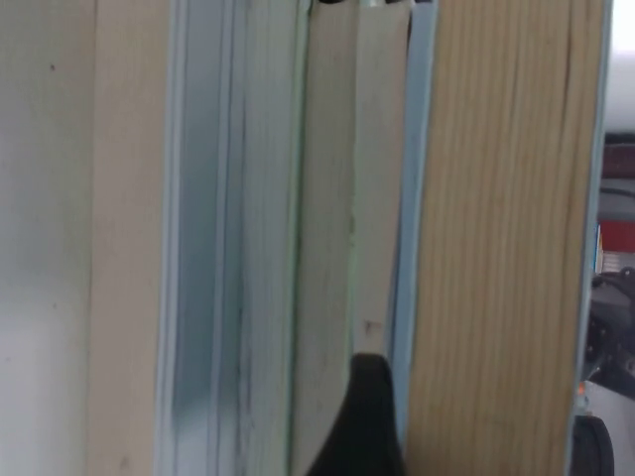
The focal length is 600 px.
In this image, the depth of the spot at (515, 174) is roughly 9 centimeters.
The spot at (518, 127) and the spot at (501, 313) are 3 centimeters apart.
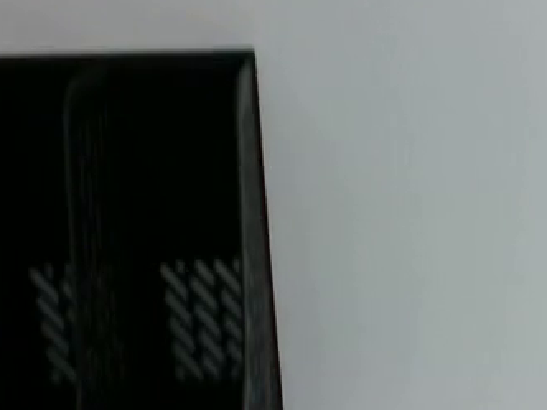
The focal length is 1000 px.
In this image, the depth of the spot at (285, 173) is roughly 59 centimeters.
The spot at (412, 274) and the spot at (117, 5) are 23 centimeters apart.
